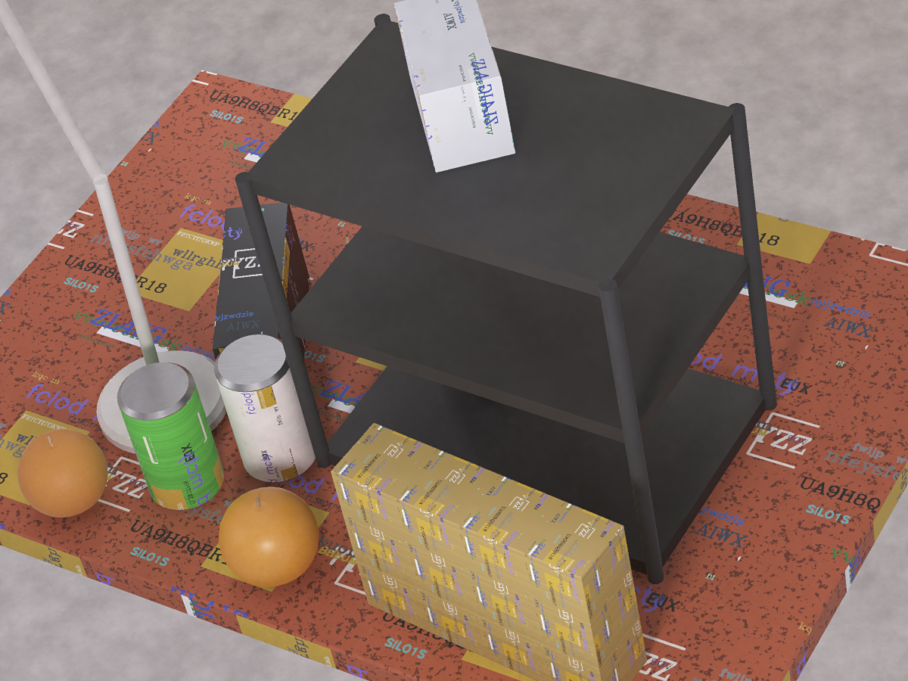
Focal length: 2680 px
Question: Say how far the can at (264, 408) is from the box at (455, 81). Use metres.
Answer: The distance is about 0.38 m.

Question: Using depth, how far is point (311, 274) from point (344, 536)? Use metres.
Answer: Around 0.33 m.

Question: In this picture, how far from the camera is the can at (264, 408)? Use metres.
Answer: Depth: 2.23 m.

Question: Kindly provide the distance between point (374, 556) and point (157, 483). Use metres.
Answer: My estimate is 0.24 m.

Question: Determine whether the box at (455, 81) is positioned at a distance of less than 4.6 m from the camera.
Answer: yep

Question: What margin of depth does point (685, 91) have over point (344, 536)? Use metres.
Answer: Just about 1.67 m.

